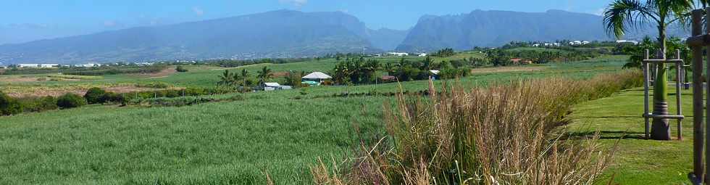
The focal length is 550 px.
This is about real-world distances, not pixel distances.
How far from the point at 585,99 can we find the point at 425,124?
11.9 meters

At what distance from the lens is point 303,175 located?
6.45 meters

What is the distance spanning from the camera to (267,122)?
2273 centimetres

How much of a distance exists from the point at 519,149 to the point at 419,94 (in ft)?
6.48

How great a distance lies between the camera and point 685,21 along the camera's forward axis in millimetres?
8758

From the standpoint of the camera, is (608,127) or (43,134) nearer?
(608,127)

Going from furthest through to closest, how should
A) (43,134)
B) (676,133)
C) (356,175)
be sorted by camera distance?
(43,134), (676,133), (356,175)

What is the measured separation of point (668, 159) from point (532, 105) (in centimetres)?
257

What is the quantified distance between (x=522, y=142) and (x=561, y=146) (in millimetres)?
1069

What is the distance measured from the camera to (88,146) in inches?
741

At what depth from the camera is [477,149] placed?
3.09m

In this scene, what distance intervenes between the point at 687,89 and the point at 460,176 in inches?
788

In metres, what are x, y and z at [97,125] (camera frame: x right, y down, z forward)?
(-11.77, 1.52, 25.28)

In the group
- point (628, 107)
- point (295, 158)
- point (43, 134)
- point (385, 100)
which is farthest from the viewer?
point (43, 134)

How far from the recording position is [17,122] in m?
39.7

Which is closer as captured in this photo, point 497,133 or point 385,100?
point 497,133

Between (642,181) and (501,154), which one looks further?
(642,181)

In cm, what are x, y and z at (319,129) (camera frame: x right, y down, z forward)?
(-124, 130, 1948)

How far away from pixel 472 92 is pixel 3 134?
26.6 metres

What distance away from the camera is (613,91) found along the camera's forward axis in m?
18.7

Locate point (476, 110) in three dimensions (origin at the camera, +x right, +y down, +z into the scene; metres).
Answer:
(0.79, 0.12, 3.59)

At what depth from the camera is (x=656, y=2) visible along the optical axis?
8.33m

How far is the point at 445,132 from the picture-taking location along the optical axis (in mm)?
3416
